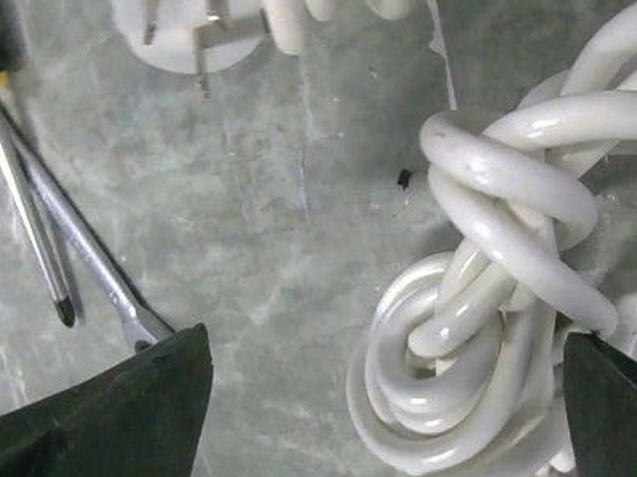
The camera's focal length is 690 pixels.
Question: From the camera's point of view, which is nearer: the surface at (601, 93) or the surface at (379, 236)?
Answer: surface at (601, 93)

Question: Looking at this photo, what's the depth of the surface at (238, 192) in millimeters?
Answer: 212

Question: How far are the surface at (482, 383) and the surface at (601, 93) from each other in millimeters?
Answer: 65

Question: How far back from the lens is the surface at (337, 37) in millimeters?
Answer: 169

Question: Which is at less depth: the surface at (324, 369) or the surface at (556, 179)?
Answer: surface at (556, 179)

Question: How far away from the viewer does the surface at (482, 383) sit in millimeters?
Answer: 142

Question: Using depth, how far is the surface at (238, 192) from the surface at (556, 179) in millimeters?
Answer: 117

